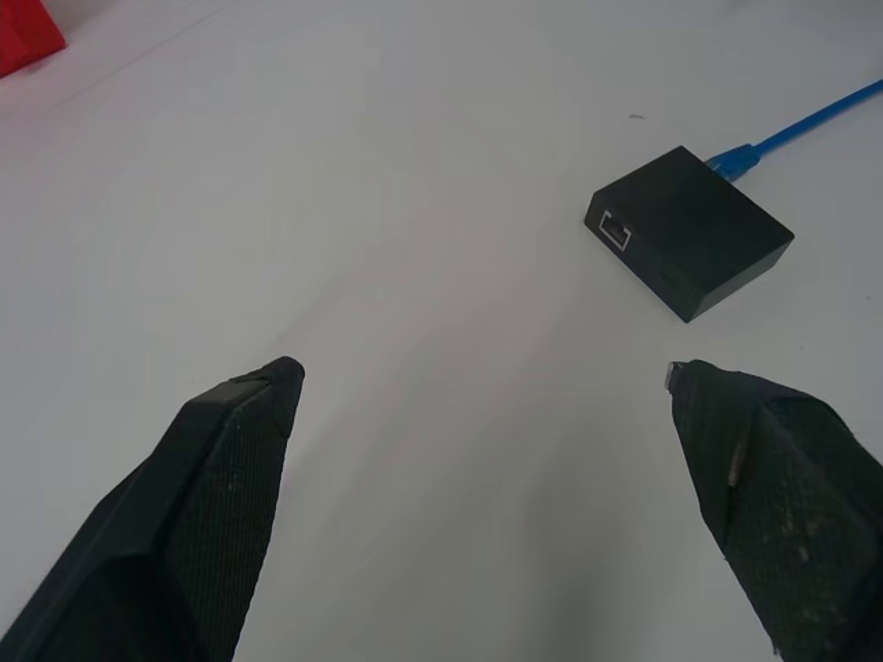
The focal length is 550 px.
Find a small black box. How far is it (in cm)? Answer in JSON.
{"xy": [672, 219], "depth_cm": 18.9}
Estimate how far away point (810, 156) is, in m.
0.218
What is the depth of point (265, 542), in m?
0.085
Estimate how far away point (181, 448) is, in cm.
6.7
